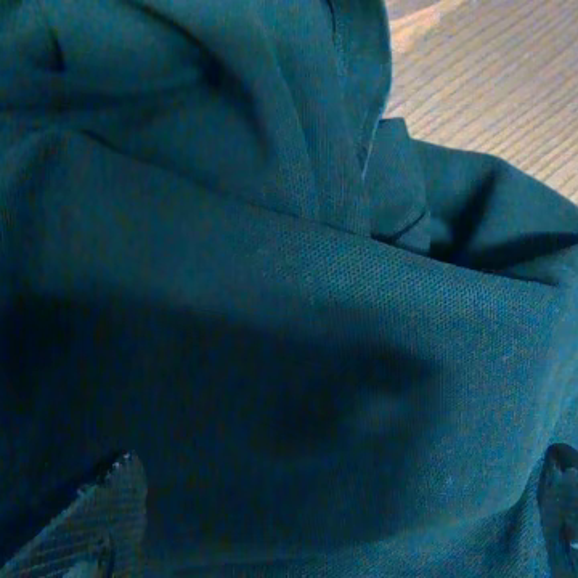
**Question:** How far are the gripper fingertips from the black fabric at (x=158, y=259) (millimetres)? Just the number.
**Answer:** 65

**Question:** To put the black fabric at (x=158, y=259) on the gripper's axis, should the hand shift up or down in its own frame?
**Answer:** up

